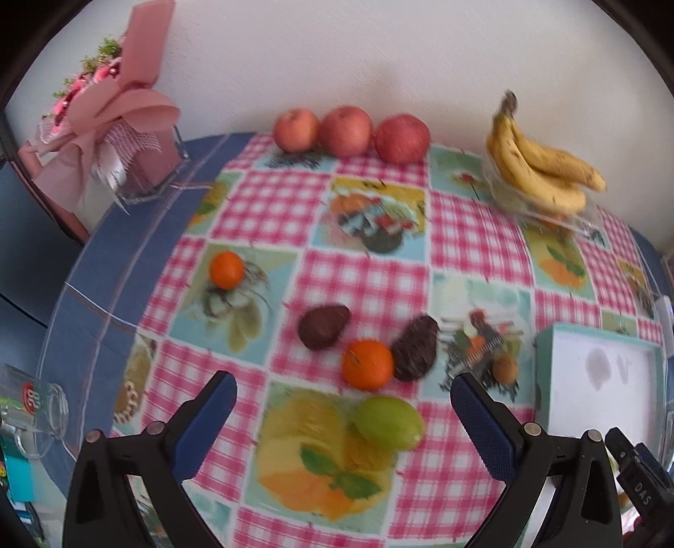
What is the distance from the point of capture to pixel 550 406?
0.146 m

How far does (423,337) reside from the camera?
18.9 centimetres

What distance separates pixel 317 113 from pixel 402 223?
26.3 cm

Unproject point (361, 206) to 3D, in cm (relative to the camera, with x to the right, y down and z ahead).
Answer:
(2.2, -10.1, 27.6)

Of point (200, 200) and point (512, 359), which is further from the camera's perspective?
point (200, 200)

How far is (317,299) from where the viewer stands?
23.3cm

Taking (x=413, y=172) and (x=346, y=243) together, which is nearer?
(x=346, y=243)

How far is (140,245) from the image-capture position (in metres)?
0.280

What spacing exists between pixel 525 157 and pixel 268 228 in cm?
32.6

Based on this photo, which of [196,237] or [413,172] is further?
[413,172]

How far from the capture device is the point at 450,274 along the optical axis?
23.6 cm

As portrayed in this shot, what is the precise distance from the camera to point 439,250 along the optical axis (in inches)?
9.75

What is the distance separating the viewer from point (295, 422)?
186 millimetres

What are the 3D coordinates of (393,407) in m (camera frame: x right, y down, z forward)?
(0.034, 0.074, 0.159)

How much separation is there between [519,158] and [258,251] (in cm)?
31.0

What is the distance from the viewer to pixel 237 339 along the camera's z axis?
0.218 meters

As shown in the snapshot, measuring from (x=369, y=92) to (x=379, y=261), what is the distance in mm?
284
